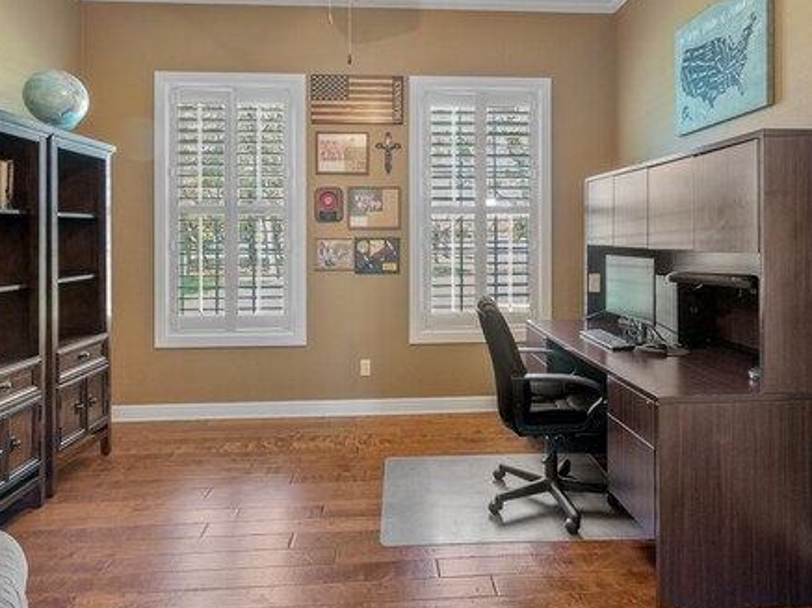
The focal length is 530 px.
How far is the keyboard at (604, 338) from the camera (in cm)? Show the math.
Edges: (582, 330), (630, 349)
Real size: about 26.7 cm
Size in pixels = sqrt((630 - 582)^2 + (349 - 330)^2) = 52 px
Distance = focal length * real size / size in pixels = 530 * 26.7 / 52 = 272.1 cm
